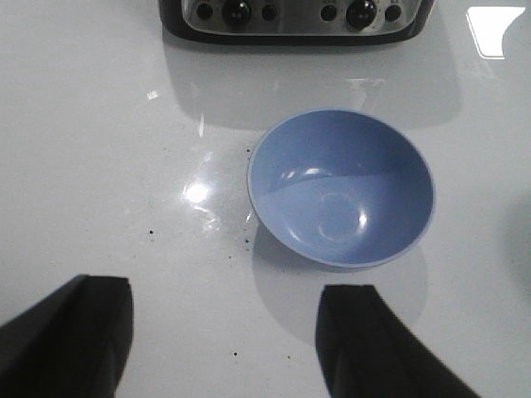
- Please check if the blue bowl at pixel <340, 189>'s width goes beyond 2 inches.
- Yep.
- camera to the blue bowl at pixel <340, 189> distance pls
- About 39.5 centimetres.
